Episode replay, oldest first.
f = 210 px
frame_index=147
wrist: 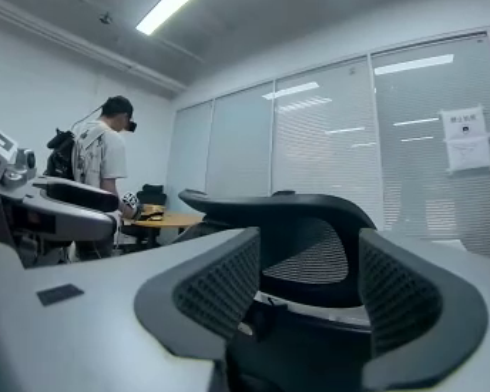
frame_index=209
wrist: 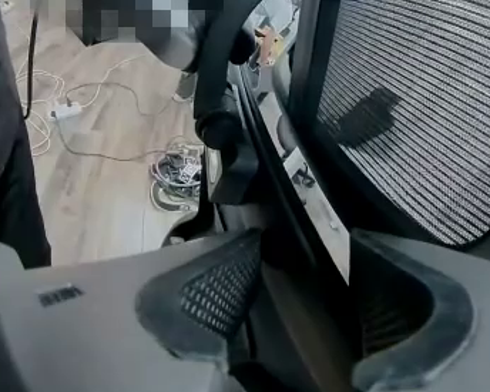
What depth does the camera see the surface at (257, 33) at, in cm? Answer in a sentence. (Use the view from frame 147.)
The camera is 223 centimeters from the surface at (257, 33).
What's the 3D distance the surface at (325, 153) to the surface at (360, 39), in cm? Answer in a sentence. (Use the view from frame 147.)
That's roughly 112 centimeters.
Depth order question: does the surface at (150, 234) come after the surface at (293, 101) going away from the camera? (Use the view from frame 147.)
yep
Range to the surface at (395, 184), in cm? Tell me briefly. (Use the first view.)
Roughly 133 centimeters from the viewpoint.
